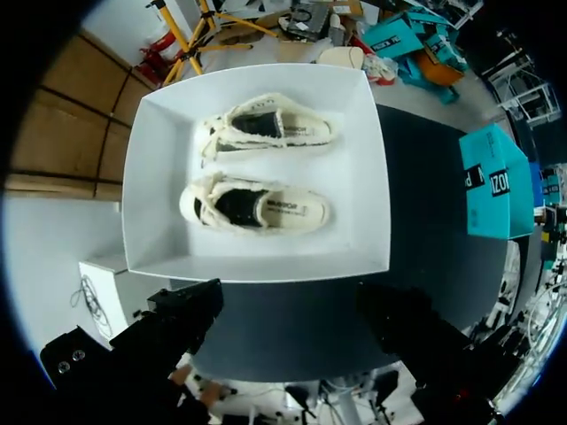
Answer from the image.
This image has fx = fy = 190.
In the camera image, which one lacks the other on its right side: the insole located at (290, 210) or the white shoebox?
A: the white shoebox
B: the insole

B: the insole

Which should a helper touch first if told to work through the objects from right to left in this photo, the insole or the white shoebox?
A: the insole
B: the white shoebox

A: the insole

